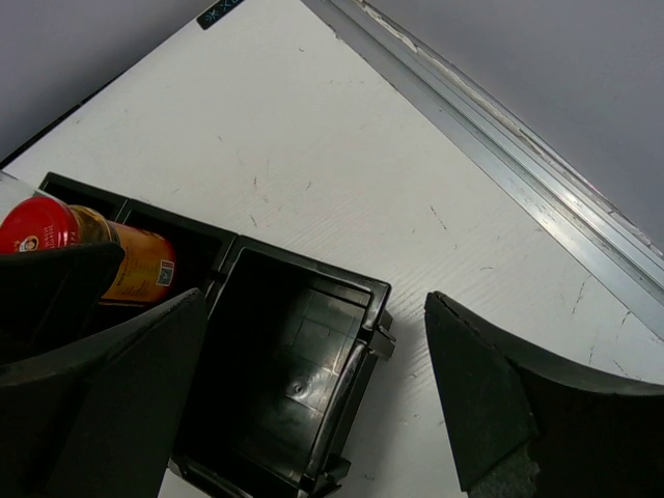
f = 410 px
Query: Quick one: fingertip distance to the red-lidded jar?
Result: Roughly 18.4 cm.
